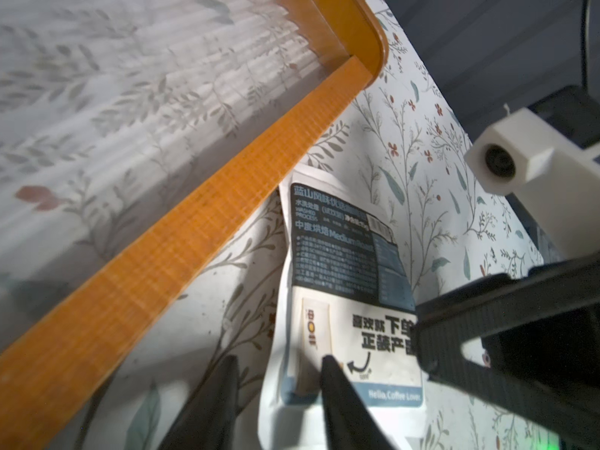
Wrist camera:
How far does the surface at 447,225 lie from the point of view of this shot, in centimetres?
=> The estimated depth of the surface at 447,225 from the camera is 24.9 centimetres.
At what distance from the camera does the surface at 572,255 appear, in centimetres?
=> The surface at 572,255 lies at roughly 13.0 centimetres from the camera.
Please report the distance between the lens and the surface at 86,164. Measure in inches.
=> Looking through the camera, the surface at 86,164 is about 3.2 inches away.
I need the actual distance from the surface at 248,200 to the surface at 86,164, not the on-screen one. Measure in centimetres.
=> In the real scene, the surface at 248,200 and the surface at 86,164 are separated by 5.8 centimetres, point to point.
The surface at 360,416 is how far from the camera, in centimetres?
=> In this image, the depth of the surface at 360,416 is roughly 6.7 centimetres.
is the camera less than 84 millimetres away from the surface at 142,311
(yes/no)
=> yes
